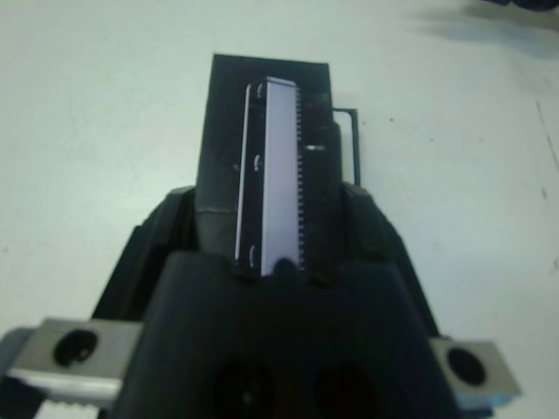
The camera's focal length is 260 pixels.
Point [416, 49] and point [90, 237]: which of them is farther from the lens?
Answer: Point [416, 49]
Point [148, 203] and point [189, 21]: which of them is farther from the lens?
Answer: Point [189, 21]
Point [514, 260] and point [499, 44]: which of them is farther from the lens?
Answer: Point [499, 44]
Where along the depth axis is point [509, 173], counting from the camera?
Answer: 17.9 cm
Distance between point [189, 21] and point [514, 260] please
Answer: 30.3 cm
